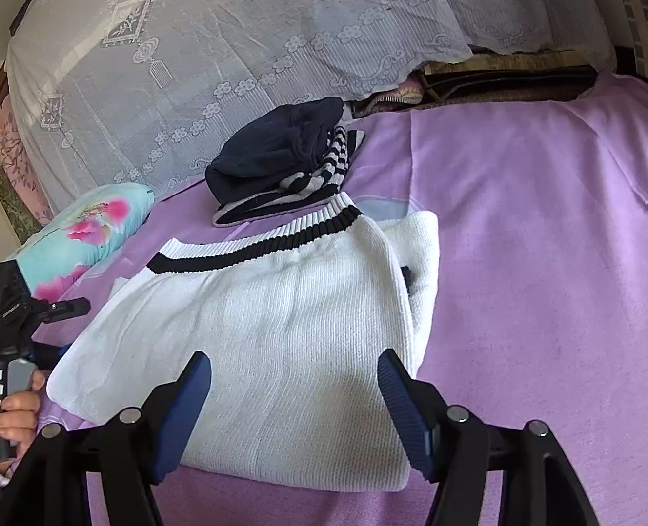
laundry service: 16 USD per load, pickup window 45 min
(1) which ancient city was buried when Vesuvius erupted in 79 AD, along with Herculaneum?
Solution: Pompeii
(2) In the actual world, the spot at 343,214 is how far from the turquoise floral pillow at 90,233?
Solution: ~22.9 inches
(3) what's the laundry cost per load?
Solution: 16 USD
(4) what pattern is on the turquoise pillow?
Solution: pink flowers
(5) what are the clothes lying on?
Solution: They're on a purple sheet that looks like it's spread over a bed.
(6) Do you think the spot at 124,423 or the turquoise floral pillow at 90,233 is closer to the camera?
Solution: It looks like the spot at 124,423 is nearer.
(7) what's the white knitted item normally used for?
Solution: It's a garment worn on the body to keep warm.
